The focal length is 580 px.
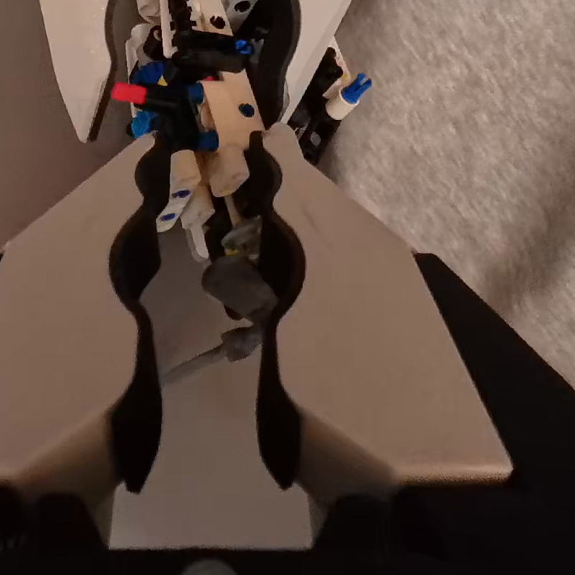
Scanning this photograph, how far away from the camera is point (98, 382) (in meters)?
0.074

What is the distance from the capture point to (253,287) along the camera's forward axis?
0.153 meters

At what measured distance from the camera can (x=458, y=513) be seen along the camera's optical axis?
67 mm

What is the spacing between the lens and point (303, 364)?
0.261 feet

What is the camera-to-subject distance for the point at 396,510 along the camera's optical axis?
2.74 inches

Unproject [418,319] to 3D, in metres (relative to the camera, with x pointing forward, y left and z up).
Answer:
(0.088, -0.018, -0.004)

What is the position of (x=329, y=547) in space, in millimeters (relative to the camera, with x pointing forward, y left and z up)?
(62, -3, -25)

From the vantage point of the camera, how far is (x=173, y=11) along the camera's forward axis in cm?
15.9

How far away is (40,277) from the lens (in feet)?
0.287

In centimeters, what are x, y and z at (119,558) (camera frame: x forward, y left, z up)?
(5.6, 1.6, -2.4)

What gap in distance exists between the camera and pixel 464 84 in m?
0.247

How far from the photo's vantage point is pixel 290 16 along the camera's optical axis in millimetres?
138
